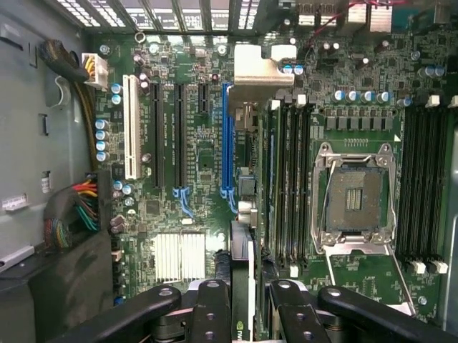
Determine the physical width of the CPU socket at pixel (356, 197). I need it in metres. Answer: roughly 0.076 metres
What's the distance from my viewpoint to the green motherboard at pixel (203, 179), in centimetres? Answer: roughly 25.1 centimetres
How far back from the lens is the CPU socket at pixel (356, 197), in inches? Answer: roughly 10.1 inches
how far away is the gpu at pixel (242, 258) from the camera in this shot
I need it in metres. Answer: roughly 0.131 metres
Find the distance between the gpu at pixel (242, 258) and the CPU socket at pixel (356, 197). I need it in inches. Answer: roughly 6.6 inches
